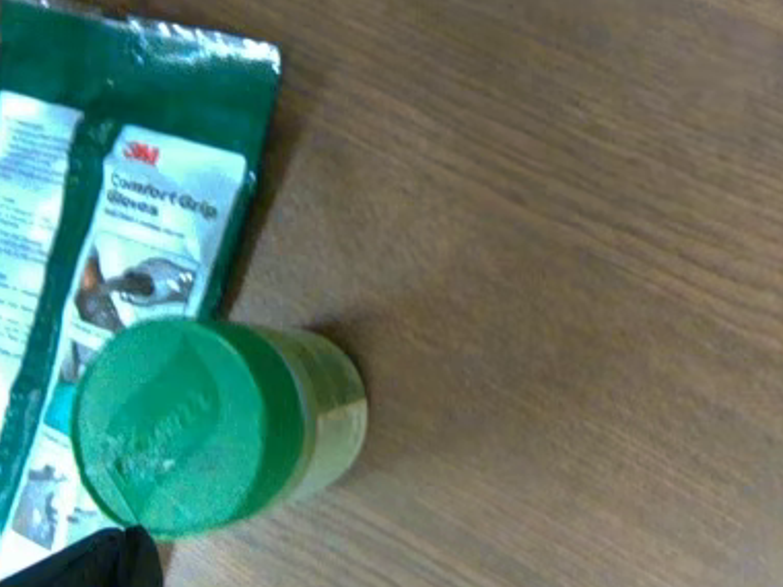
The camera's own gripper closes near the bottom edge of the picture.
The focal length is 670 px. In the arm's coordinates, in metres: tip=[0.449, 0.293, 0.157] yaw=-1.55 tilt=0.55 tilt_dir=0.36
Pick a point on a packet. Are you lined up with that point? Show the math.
Packet: at (130, 99)
Where the gripper would land: (562, 458)
Error right in the image ≈ -0.184 m
Error up in the image ≈ 0.150 m
Image right, in the arm's axes = (cos(yaw), sin(yaw)) = (cos(-1.55), sin(-1.55)) = (0.021, -1.000)
Image up, in the arm's axes = (-sin(yaw), cos(yaw)) = (1.000, 0.021)
Move = error right × image right + error up × image up = -0.184 × (0.021, -1.000) + 0.150 × (1.000, 0.021) = (0.146, 0.187) m
New position = tip + move = (0.449, 0.293) + (0.146, 0.187) = (0.595, 0.480) m
Distance to move = √(0.146² + 0.187²) = 0.237 m
Lined up (within 0.02 m)? 0.237 ≥ 0.02, so no
